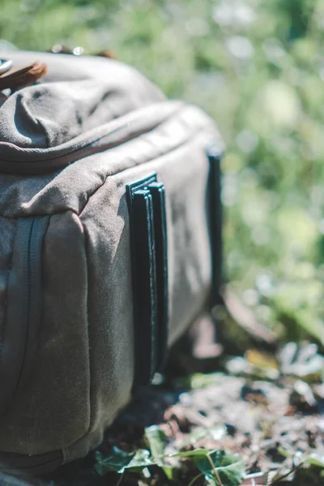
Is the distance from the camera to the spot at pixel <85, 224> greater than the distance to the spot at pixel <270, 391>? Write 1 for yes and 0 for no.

0

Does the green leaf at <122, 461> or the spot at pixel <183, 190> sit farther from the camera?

The spot at pixel <183, 190>.

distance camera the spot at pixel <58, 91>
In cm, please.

57.9 cm.

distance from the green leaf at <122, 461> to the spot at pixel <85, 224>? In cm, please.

17.5 cm.

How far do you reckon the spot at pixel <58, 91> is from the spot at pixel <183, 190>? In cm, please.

13.5 cm.

